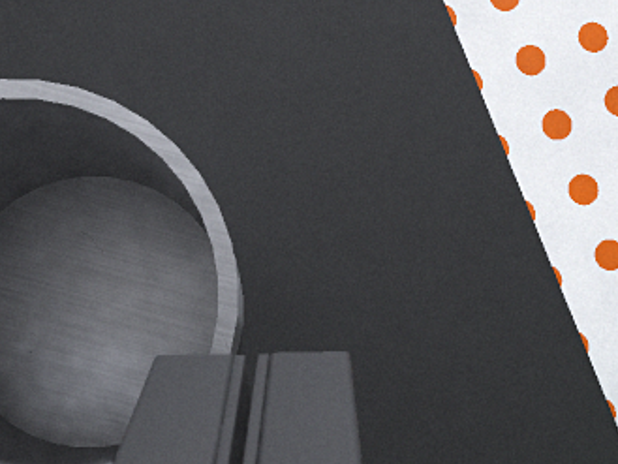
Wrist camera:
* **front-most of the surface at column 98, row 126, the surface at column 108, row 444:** the surface at column 98, row 126
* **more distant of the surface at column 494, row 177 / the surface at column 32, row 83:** the surface at column 494, row 177
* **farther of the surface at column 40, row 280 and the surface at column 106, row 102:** the surface at column 40, row 280
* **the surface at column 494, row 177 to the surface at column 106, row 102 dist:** 4 inches
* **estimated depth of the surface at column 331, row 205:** 9 inches
